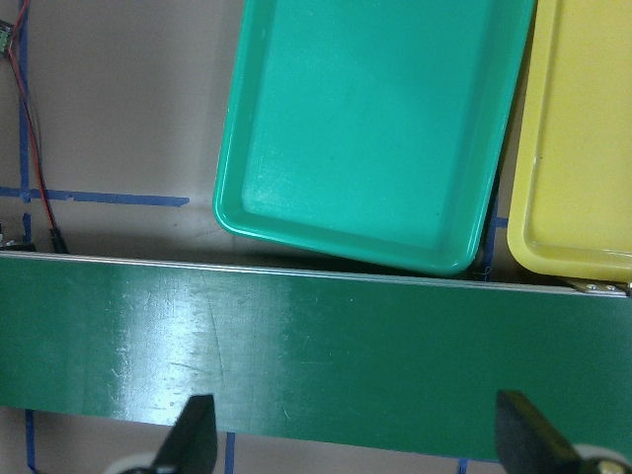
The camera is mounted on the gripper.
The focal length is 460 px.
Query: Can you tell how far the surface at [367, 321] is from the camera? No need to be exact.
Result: Approximately 15 in
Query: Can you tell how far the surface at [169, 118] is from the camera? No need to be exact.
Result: Approximately 18 in
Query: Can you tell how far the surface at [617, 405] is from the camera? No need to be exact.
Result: Approximately 15 in
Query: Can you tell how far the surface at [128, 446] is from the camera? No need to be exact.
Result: Approximately 20 in
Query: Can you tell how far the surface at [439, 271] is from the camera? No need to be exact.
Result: Approximately 17 in
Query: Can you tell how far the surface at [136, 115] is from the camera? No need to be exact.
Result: Approximately 19 in
